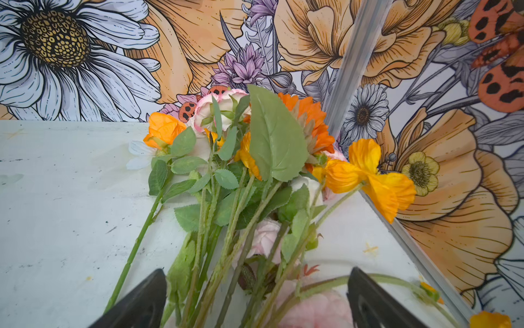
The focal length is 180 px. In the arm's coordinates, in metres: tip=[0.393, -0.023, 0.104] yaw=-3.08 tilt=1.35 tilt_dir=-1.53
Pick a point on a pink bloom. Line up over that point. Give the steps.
Pink bloom: at (322, 311)
Going straight down, the gripper lands at: (249, 322)
Offset right in the image ~ 0.048 m
Offset up in the image ~ -0.001 m
Image right, in the arm's axes = (cos(yaw), sin(yaw)) = (cos(-3.08), sin(-3.08)) = (-0.998, -0.062)
Image up, in the arm's axes = (-sin(yaw), cos(yaw)) = (0.062, -0.998)
Move = offset right * image right + offset up * image up = 0.048 * (-0.998, -0.062) + (-0.001) * (0.062, -0.998) = (-0.048, -0.002) m
Goal = tip + move = (0.393, -0.023) + (-0.048, -0.002) = (0.345, -0.025) m
Length of the move = sqrt((-0.048)**2 + (-0.002)**2) = 0.048 m
Lined up to begin with (within 0.02 m)? 0.048 >= 0.02, so no
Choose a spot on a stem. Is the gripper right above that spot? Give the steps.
Stem: at (148, 222)
Going straight down, the gripper lands at: (249, 322)
Offset right in the image ~ -0.120 m
Offset up in the image ~ 0.087 m
Image right, in the arm's axes = (cos(yaw), sin(yaw)) = (cos(-3.08), sin(-3.08)) = (-0.998, -0.062)
Image up, in the arm's axes = (-sin(yaw), cos(yaw)) = (0.062, -0.998)
Move = offset right * image right + offset up * image up = -0.120 * (-0.998, -0.062) + 0.087 * (0.062, -0.998) = (0.125, -0.079) m
Goal = tip + move = (0.393, -0.023) + (0.125, -0.079) = (0.518, -0.102) m
Length of the move = sqrt(0.125**2 + (-0.079)**2) = 0.148 m
Lined up (within 0.02 m)? 0.148 >= 0.02, so no
